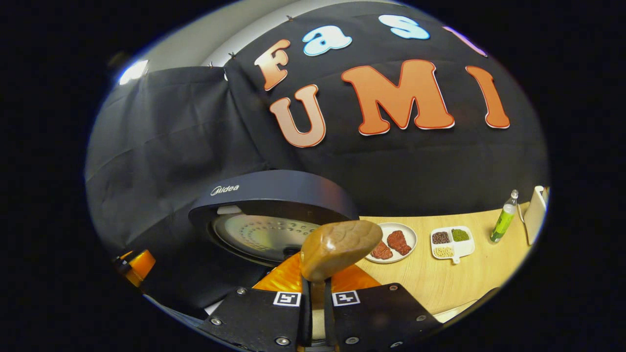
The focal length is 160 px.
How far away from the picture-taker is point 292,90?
1.901 feet

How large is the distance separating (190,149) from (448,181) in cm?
125.4

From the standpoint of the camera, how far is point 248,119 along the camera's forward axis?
32.19 inches

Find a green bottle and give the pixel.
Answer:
(503, 222)

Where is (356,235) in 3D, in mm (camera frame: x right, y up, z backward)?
(22, -34, -77)

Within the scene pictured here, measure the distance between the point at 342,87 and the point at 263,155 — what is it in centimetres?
62.3

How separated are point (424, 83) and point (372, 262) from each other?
27.73 inches

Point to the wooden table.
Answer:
(460, 278)

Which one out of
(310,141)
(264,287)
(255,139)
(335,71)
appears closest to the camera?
(264,287)

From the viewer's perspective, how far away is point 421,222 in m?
0.507

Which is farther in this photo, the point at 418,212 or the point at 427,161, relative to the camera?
the point at 418,212

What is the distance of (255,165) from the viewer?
0.974 m

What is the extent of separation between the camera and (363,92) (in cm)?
45.5

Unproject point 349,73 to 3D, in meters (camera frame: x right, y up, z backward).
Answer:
(0.126, 0.436, -0.433)

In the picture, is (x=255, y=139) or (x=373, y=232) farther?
(x=255, y=139)

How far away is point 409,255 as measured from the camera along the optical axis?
14.71 inches

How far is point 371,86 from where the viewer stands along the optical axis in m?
0.429

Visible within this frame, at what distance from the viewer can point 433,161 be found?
1.496 feet

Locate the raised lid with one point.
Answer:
(269, 210)

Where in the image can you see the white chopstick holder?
(535,214)
